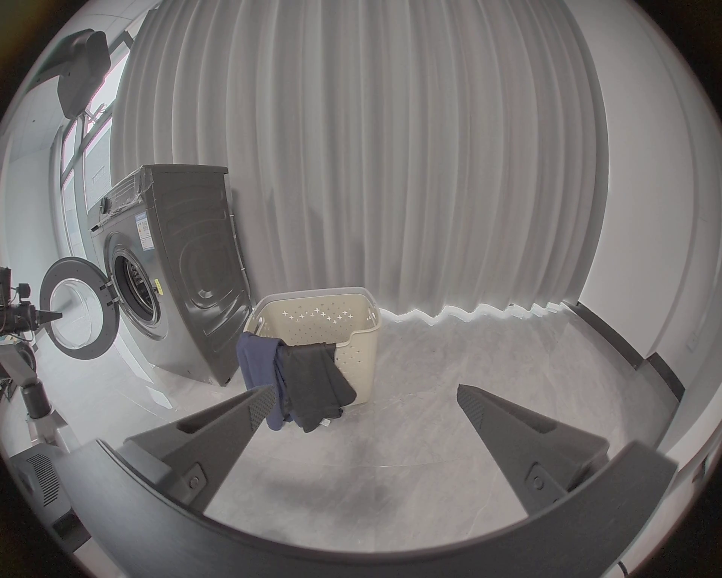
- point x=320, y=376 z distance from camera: 48.0 cm
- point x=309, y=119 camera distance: 69.0 cm
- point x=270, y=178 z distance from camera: 76.6 cm
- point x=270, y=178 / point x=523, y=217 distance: 127.7 cm
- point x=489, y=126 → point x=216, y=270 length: 133.7 cm
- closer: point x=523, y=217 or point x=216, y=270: point x=216, y=270
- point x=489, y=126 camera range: 63.2 cm
